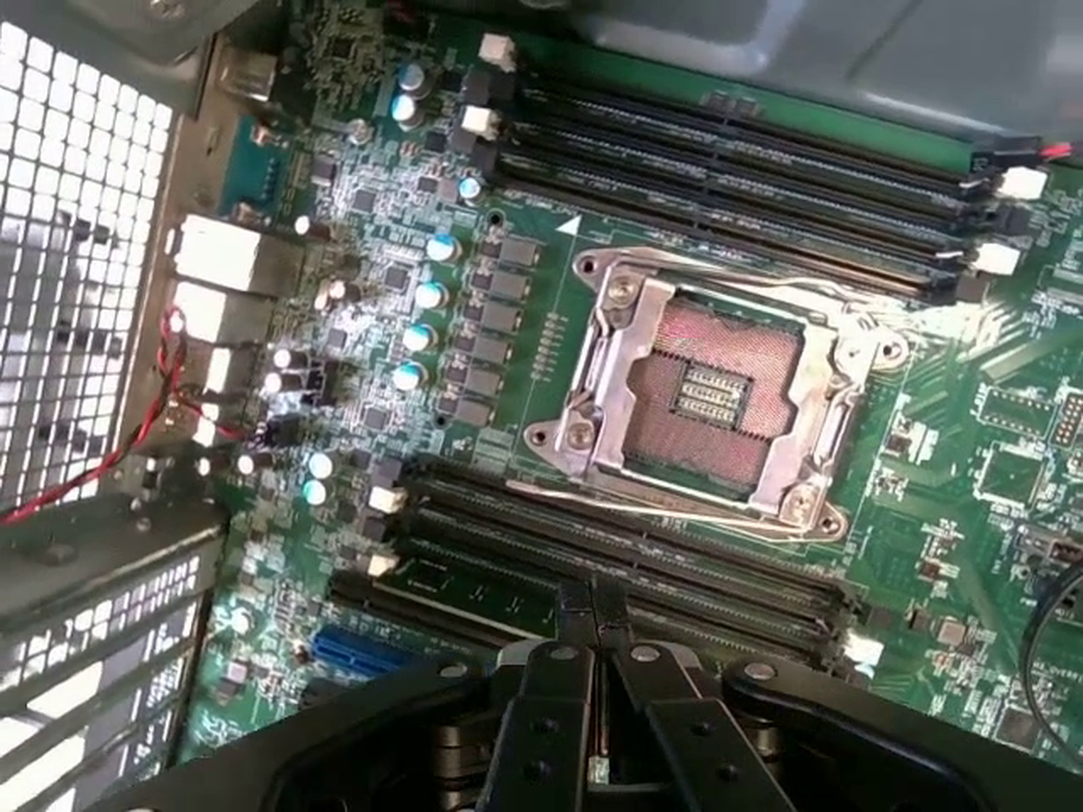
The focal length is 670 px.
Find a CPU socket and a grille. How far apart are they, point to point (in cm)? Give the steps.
CPU socket: pixel (713, 405), depth ≈ 20.3 cm
Grille: pixel (85, 139), depth ≈ 15.4 cm
Offset across the image ≈ 17.0 cm
Depth offset = 20.3 - 15.4 = 4.9 cm
Total distance = √(offset across the image² + depth offset²) = √(17.0² + 4.9²) = 17.7 cm
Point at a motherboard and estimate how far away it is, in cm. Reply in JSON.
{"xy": [753, 376], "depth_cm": 20.0}
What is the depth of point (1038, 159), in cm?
17.6
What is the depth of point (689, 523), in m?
0.207
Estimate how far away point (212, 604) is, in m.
0.233
